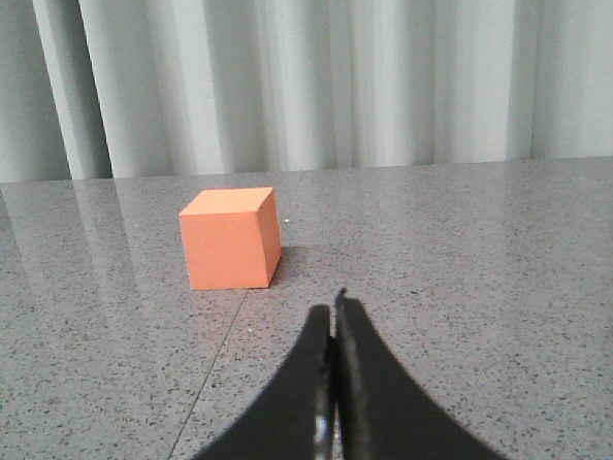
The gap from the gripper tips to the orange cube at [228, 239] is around 27.2 centimeters.
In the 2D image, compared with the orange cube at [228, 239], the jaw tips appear lower.
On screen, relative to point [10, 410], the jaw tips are higher.
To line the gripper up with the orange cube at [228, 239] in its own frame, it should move 7.8 centimeters to the left and 8.9 centimeters down.
